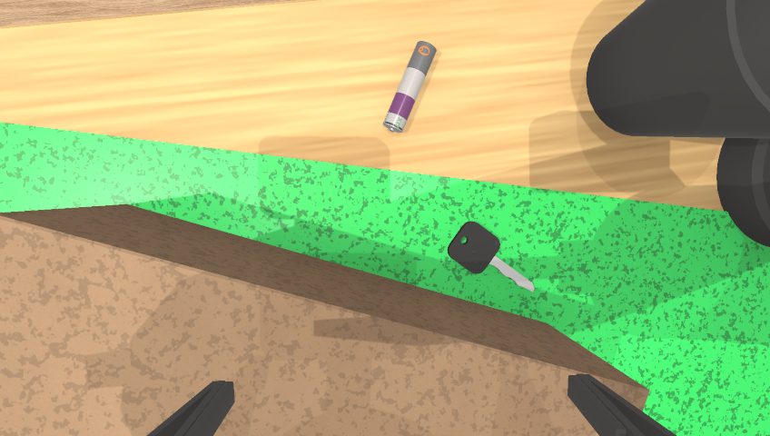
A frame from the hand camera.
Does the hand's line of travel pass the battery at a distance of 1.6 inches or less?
No

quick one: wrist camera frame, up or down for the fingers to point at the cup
up

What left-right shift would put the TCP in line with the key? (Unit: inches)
1.9 right

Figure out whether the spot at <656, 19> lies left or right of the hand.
right

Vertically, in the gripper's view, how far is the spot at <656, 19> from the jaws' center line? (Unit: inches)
4.2 up

